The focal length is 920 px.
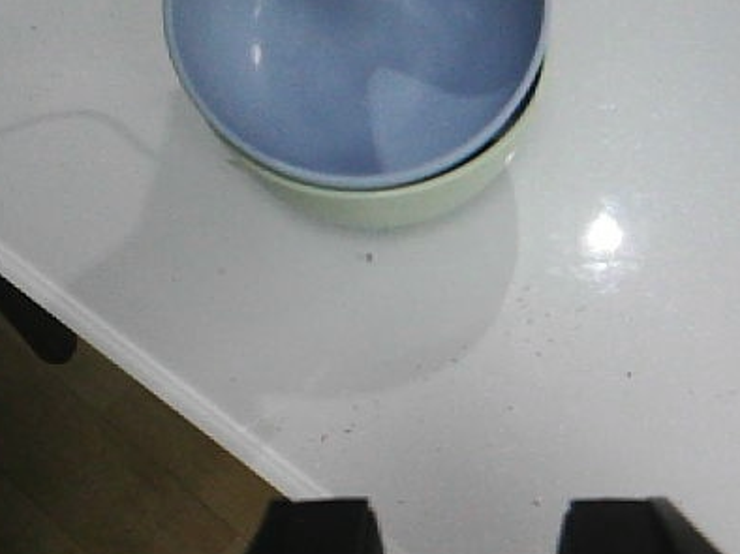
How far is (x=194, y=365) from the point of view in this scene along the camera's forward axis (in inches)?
14.35

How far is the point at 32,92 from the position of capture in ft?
1.449

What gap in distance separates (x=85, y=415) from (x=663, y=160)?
3.161 ft

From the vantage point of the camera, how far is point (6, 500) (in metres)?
1.150

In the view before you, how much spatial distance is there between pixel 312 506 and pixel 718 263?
0.296 meters

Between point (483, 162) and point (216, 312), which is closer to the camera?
point (483, 162)

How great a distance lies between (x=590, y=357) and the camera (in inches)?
13.71

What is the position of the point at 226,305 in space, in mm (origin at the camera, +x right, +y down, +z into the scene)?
(-57, 11, 376)

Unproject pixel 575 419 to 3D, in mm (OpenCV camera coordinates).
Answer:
(76, 53, 336)

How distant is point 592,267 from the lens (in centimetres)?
36.8

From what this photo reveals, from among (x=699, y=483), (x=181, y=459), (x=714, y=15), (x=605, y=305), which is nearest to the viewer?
(x=699, y=483)

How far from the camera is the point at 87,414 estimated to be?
1195 mm

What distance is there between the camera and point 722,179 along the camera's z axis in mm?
382

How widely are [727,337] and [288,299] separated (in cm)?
17.3

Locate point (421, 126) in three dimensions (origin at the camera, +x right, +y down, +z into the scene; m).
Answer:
(0.022, -0.063, 0.390)

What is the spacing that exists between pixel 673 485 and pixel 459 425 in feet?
0.262

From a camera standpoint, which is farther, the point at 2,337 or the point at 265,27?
the point at 2,337

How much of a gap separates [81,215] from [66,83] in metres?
0.074

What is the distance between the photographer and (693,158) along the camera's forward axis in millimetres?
389

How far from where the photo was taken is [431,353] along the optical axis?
356 millimetres

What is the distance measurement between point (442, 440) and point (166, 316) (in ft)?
0.401

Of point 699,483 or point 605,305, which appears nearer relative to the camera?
point 699,483

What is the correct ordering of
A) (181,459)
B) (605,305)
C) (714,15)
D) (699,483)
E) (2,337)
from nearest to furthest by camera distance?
1. (699,483)
2. (605,305)
3. (714,15)
4. (181,459)
5. (2,337)
